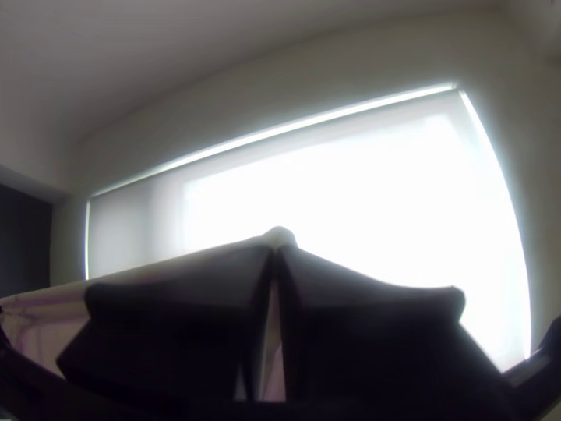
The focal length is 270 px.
How far apart, point to point, are the point at [54, 153] and the point at [365, 230], in m? Leave out the unit. 1.725
Quick check: how far is the point at [107, 177] from the point at [63, 104], in m? Leave out the unit. 0.483
Quick one: depth of the point at [107, 177], in m? Leave out the unit. 1.146
Next: the point at [347, 37] or the point at [54, 153], which is closer to the camera? point at [347, 37]
What's the distance between the point at [251, 141] and the point at [347, 37], in m? Leave out the unit. 0.622
The point at [489, 136] vs the point at [63, 104]: is the first one nearer the camera? yes
Which is closest to the camera between the point at [365, 230] and the point at [251, 141]? point at [365, 230]
